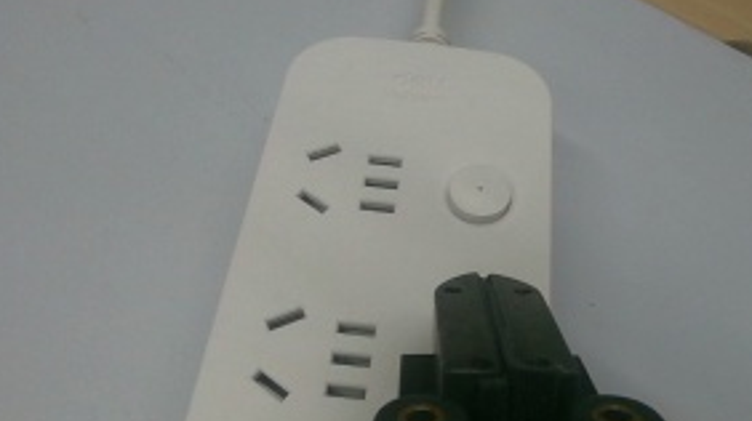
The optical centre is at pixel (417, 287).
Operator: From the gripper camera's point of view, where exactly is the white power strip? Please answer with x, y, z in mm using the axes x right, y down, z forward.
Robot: (-4, -19, 129)
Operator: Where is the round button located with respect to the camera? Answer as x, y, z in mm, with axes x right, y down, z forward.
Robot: (14, -20, 129)
